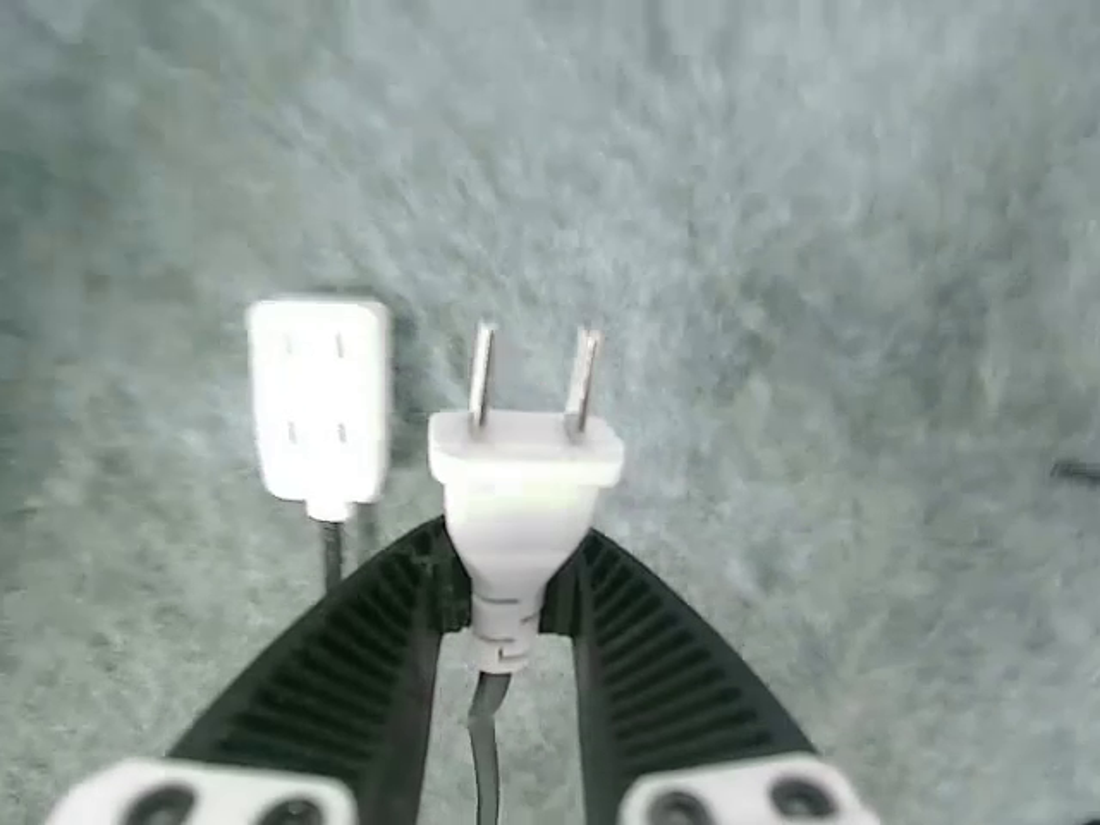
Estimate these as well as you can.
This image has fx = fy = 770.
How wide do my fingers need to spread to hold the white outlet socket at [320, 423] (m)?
0.032m
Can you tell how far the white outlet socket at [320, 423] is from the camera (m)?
0.191m
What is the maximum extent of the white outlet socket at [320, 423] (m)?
0.058m
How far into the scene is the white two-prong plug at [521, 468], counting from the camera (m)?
0.105m
